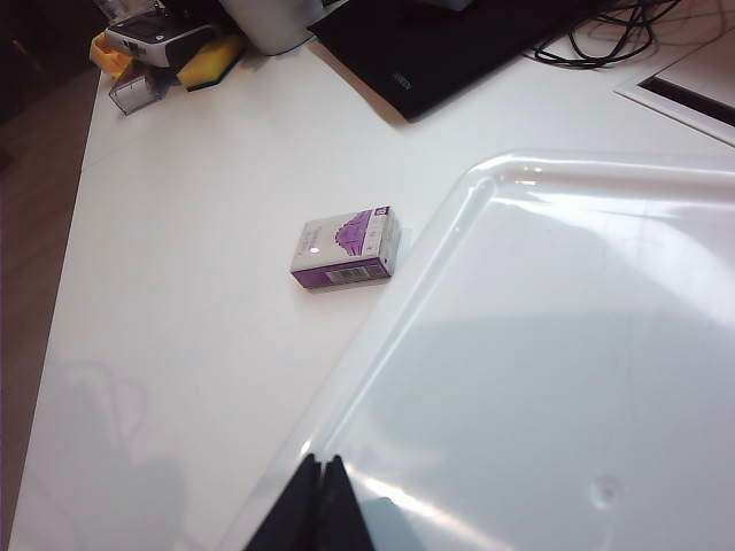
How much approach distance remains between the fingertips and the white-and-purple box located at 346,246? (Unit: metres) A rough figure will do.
0.27 metres
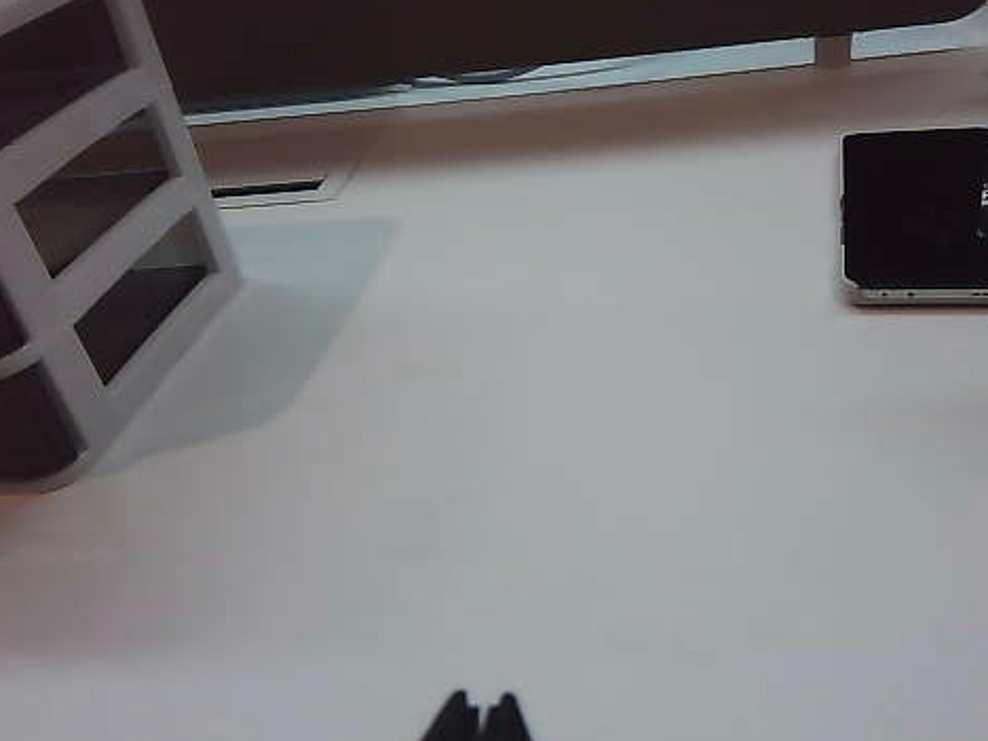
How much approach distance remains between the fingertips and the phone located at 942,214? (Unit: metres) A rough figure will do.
0.31 metres
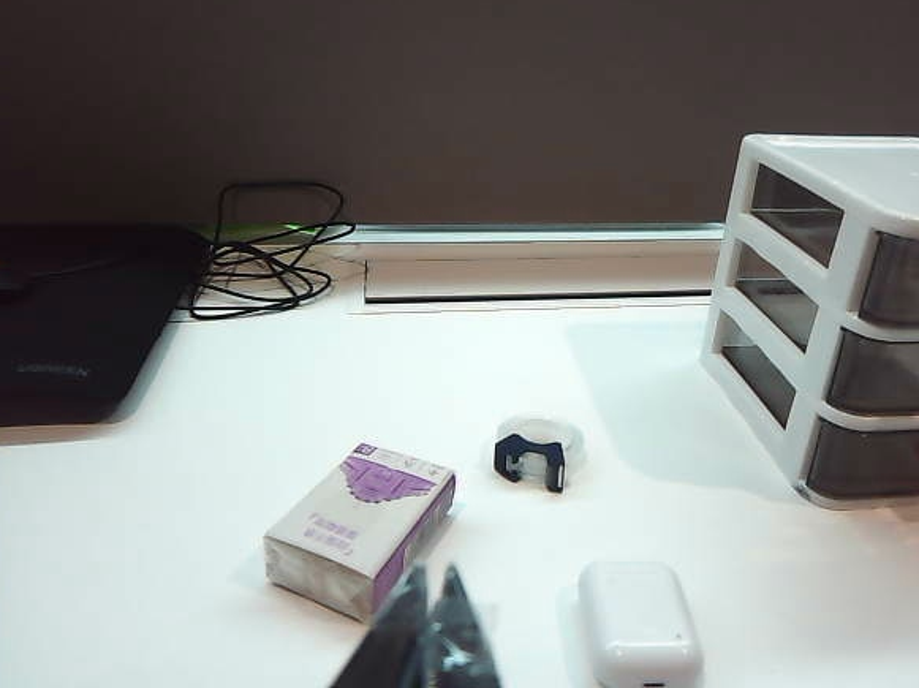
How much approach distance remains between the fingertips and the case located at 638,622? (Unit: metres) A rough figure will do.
0.12 metres
